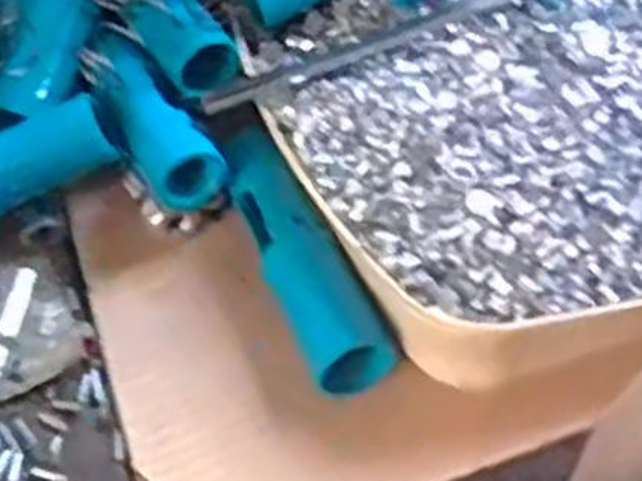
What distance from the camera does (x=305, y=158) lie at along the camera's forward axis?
1.309ft

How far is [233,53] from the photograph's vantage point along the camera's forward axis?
0.443 meters

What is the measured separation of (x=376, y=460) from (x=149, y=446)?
0.081 m

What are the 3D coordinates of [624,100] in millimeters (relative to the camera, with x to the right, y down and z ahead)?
(112, -52, 388)

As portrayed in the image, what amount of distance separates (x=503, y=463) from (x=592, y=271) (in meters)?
0.074

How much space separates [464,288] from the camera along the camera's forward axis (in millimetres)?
352

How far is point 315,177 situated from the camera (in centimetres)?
39.2

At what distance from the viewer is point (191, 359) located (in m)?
0.403

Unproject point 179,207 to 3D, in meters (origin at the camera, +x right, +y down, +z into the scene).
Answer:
(-0.056, -0.013, 0.419)

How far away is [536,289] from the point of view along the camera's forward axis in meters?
0.349

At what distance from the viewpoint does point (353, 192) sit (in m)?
0.382

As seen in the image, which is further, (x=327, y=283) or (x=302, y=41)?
(x=302, y=41)

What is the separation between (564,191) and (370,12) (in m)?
0.129

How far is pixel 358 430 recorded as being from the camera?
376 mm

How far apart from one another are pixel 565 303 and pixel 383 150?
3.37 inches

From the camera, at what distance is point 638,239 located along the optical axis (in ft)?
1.164

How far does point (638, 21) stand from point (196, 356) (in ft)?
0.725

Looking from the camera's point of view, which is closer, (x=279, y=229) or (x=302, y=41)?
(x=279, y=229)

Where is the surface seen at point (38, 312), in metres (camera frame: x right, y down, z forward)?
(-0.113, 0.028, 0.426)

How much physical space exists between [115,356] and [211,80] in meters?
0.122
